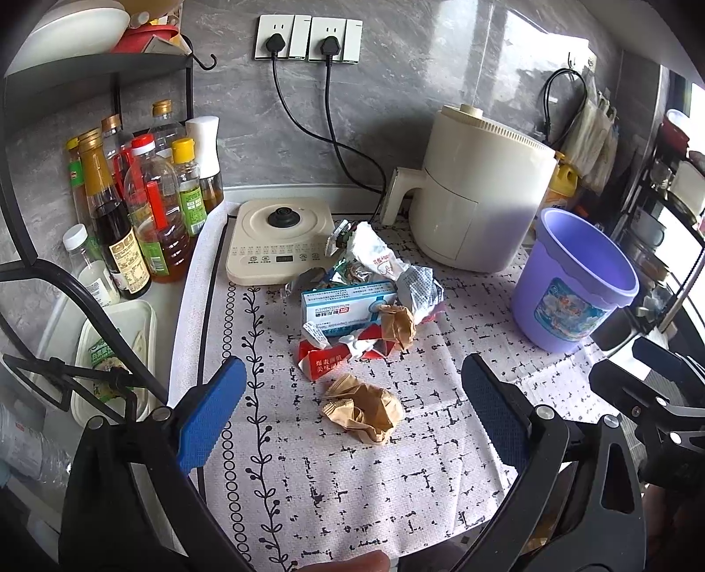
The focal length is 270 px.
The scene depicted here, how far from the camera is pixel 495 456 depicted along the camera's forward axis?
0.727ft

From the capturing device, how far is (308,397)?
263 millimetres

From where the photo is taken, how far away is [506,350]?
0.336 meters

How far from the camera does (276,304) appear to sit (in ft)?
1.144

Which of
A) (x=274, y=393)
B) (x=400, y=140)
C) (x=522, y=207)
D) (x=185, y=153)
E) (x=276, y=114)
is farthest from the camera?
(x=400, y=140)

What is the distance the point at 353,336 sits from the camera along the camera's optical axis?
0.973ft

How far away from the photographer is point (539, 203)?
363 mm

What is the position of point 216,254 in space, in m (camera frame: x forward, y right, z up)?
(0.401, -0.221, 0.045)

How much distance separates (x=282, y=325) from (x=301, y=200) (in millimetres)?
277

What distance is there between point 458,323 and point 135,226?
0.473m

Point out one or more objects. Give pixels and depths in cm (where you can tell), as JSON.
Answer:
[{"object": "black rack", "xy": [17, 213]}, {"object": "cream induction plate", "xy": [277, 242], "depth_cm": 40.2}, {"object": "purple bucket", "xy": [573, 281], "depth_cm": 24.8}, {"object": "cream air fryer", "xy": [480, 188], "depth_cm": 34.3}, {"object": "patterned cloth", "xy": [352, 474], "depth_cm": 20.7}, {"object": "blue-white medicine box", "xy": [347, 303], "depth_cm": 28.7}]

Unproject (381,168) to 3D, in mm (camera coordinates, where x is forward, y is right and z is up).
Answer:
(520, 61, 233)

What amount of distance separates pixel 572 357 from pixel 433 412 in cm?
28.9

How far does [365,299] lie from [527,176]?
30.0cm

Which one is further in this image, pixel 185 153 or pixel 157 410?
pixel 185 153

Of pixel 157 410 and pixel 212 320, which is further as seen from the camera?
pixel 212 320

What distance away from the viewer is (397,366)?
0.999 ft

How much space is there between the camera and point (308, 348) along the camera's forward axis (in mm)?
292
